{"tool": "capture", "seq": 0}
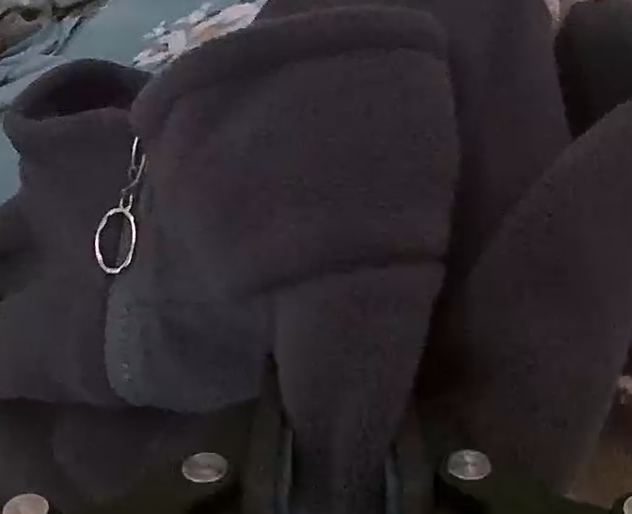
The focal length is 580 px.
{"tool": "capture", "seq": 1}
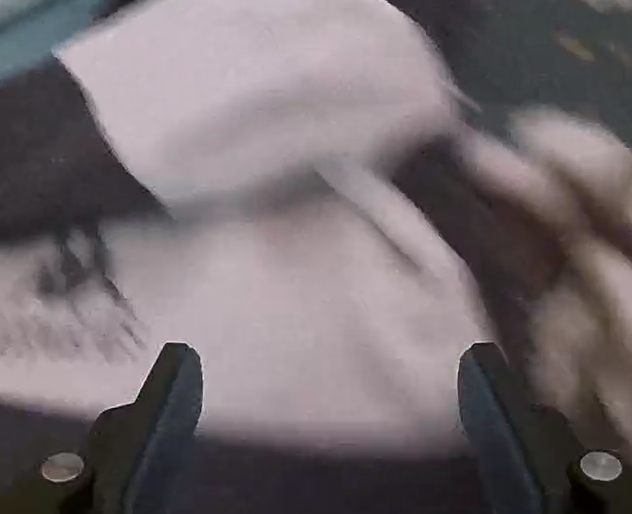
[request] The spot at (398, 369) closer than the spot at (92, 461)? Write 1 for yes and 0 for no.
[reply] 0
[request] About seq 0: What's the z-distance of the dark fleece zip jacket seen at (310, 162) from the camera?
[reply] Roughly 10.0 cm from the viewpoint.
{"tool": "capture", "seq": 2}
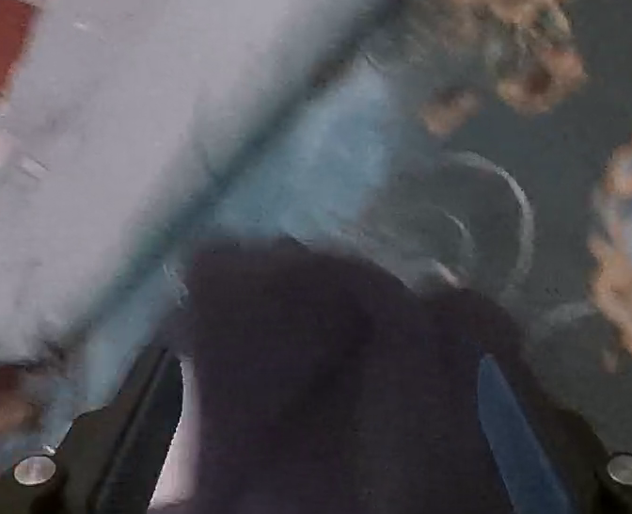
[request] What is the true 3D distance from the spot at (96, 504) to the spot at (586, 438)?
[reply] It comes to 7.7 cm.
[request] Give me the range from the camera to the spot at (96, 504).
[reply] The spot at (96, 504) sits about 7.3 cm away.
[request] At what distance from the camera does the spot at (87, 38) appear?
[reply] About 94.8 cm.
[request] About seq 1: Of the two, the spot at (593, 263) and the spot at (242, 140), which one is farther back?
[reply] The spot at (242, 140) is further away.
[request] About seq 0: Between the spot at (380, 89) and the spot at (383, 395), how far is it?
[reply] Estimated: 5.2 cm.
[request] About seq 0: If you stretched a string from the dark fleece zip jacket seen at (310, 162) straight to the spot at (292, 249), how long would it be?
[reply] 1.5 cm
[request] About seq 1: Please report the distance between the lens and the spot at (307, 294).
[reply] Somewhere near 19.2 cm.
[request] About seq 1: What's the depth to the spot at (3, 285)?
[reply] Maybe 27.6 cm.
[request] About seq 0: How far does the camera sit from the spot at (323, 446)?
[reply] The camera is 9.2 cm from the spot at (323, 446).
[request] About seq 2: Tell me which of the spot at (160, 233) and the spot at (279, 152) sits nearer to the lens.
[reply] the spot at (279, 152)
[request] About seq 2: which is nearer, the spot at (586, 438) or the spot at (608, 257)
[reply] The spot at (586, 438), I think.
